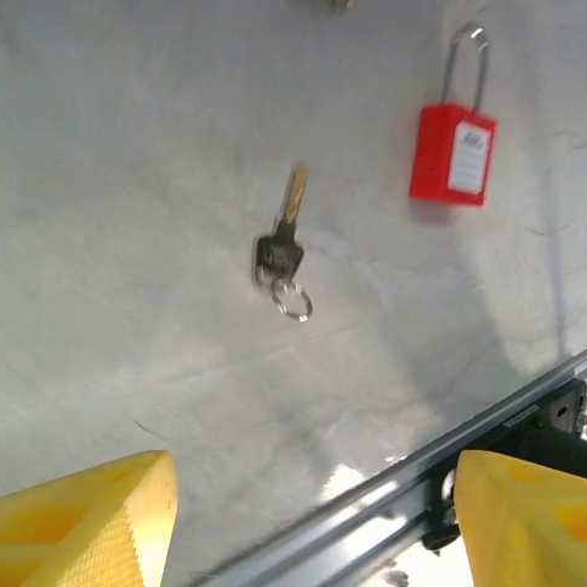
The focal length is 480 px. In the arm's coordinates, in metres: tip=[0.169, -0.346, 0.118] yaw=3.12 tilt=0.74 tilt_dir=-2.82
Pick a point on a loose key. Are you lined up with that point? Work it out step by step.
Loose key: pixel (280, 251)
Going straight down, the gripper lands at: (124, 347)
Error right in the picture ≈ 0.065 m
Error up in the picture ≈ 0.028 m
Picture right, in the arm's axes = (cos(yaw), sin(yaw)) = (cos(3.12), sin(3.12)) = (-1.000, 0.022)
Picture up, in the arm's axes = (-sin(yaw), cos(yaw)) = (-0.022, -1.000)
Move = error right × picture right + error up × picture up = 0.065 × (-1.000, 0.022) + 0.028 × (-0.022, -1.000) = (-0.066, -0.027) m
Goal = tip + move = (0.169, -0.346) + (-0.066, -0.027) = (0.103, -0.373) m
Length of the move = √((-0.066)² + (-0.027)²) = 0.071 m
Lined up (within 0.02 m)? 0.071 ≥ 0.02, so no
